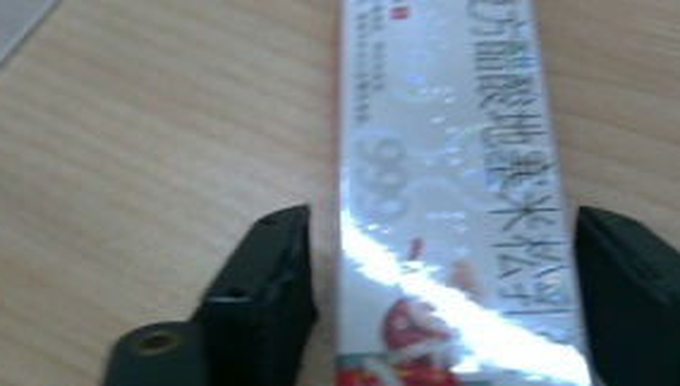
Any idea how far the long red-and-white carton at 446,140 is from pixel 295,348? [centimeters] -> 4.1 centimeters
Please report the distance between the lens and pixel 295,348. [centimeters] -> 8.2 centimeters
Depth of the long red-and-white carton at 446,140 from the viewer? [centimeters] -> 8.4 centimeters
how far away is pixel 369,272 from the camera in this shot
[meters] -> 0.077 meters
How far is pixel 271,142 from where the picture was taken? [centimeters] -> 12.8 centimeters
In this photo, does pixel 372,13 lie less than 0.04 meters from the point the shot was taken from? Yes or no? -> no
